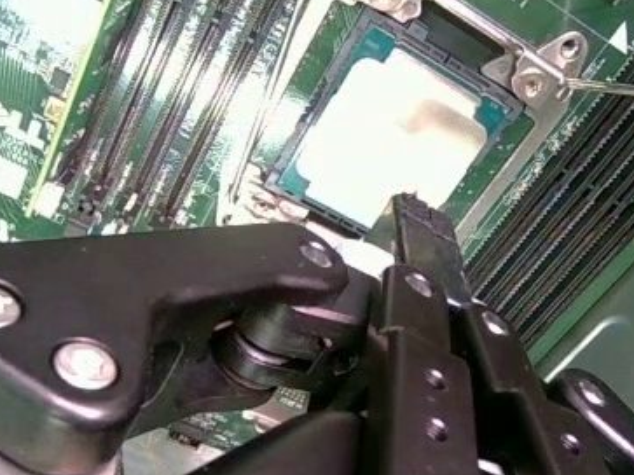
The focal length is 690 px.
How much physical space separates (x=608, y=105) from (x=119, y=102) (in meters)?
0.132

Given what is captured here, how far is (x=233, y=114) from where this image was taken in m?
0.195

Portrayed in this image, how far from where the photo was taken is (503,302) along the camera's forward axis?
22.2cm

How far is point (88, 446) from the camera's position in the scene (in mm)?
68

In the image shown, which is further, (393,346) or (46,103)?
(46,103)

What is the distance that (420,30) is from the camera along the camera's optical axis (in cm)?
17.9

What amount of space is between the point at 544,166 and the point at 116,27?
12.1cm

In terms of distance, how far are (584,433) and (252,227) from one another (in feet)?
0.199

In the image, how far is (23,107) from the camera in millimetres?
199

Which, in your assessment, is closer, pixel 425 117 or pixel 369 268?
pixel 369 268

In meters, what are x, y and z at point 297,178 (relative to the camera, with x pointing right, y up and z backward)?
(-0.005, 0.016, -0.199)

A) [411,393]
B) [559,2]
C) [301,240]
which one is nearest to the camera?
[411,393]

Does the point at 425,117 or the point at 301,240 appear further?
the point at 425,117

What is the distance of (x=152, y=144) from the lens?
0.653 feet

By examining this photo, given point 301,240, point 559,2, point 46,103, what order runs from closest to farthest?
point 301,240
point 559,2
point 46,103

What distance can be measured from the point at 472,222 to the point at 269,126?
0.220 ft

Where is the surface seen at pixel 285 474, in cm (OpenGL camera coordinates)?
(-0.3, -2.6, -7.4)

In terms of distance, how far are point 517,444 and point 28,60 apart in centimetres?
16.2

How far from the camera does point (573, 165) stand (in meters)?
0.195

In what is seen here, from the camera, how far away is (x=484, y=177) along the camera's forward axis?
20.1cm

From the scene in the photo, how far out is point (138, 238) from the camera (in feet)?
0.318

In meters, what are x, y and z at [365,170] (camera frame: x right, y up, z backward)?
(0.014, 0.019, -0.194)

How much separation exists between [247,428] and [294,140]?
4.73 inches
